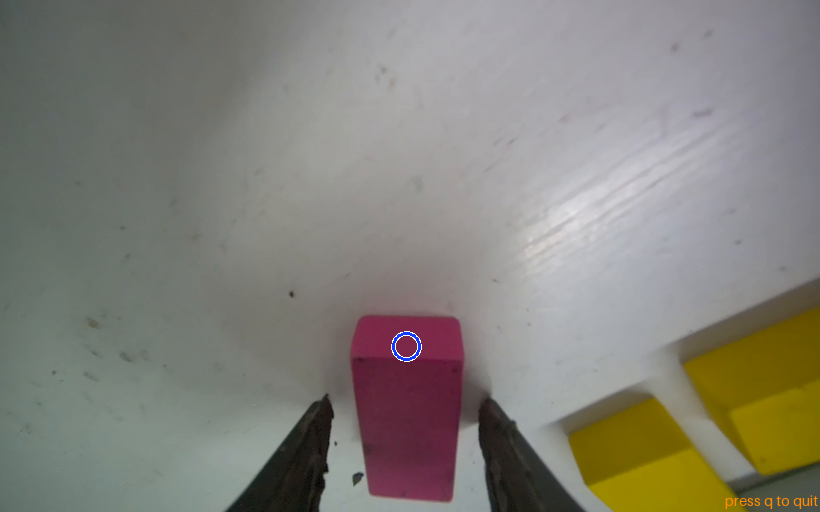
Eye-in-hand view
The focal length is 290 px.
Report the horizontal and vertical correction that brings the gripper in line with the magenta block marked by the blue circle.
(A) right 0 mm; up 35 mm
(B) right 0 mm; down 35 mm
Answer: A
